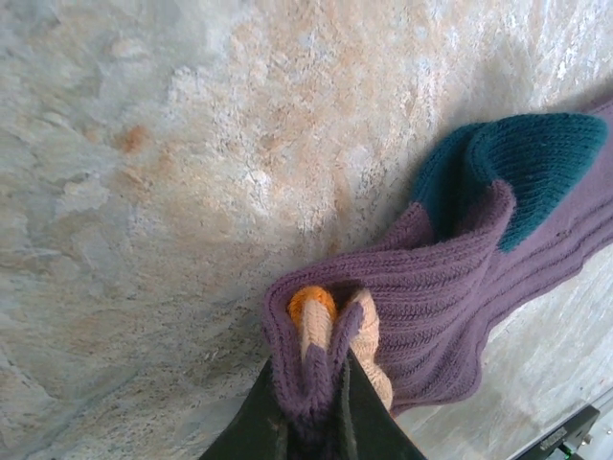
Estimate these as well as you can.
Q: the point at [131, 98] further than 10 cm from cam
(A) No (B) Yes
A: (A) No
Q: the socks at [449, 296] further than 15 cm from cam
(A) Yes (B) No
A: (B) No
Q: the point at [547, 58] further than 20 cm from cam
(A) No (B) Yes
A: (A) No
